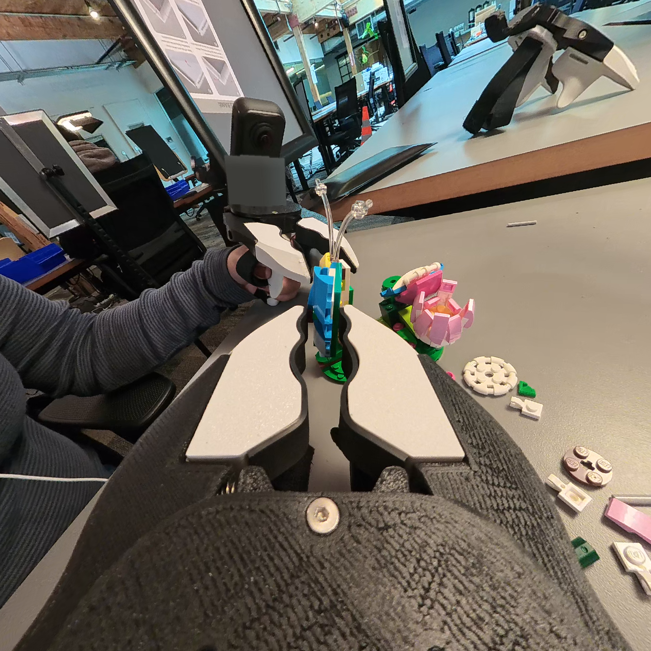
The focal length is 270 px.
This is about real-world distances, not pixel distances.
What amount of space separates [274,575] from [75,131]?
2.860m

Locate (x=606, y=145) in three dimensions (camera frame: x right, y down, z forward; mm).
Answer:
(271, -174, 264)

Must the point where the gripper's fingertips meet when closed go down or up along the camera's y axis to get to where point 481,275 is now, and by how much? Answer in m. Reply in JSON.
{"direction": "up", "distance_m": 0.037}

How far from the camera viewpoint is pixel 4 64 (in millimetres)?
3959

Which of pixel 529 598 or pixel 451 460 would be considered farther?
pixel 451 460

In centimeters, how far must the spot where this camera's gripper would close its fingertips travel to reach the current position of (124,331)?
29.9

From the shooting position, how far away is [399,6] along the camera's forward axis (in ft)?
3.063

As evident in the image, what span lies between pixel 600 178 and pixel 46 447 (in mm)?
628

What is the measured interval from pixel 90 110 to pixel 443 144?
7.177 metres

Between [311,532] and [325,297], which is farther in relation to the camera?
[325,297]

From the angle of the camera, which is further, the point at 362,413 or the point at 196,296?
the point at 196,296

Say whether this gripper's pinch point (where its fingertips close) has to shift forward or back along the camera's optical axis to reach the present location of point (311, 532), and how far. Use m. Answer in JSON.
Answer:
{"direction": "back", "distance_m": 0.097}

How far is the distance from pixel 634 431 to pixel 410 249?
24.4cm

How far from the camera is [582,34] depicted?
0.985 ft

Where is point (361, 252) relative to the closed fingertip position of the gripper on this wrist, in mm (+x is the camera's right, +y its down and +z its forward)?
(48, -88, 213)

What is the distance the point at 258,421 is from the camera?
7.2 centimetres

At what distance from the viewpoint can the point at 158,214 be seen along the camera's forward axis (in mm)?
1637

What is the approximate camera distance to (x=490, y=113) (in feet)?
1.200

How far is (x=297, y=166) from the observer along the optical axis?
12.637ft

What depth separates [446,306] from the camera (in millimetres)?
162

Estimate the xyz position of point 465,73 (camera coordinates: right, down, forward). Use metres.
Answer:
(0.597, -1.077, 1.166)

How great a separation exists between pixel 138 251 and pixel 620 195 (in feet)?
6.222

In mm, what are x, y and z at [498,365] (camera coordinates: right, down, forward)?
(108, 25, 171)

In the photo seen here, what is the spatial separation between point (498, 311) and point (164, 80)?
1.242 feet

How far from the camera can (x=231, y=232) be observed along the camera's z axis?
0.233 metres

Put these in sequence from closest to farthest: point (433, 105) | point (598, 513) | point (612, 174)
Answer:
1. point (598, 513)
2. point (612, 174)
3. point (433, 105)

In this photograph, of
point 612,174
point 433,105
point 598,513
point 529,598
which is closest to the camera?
point 529,598
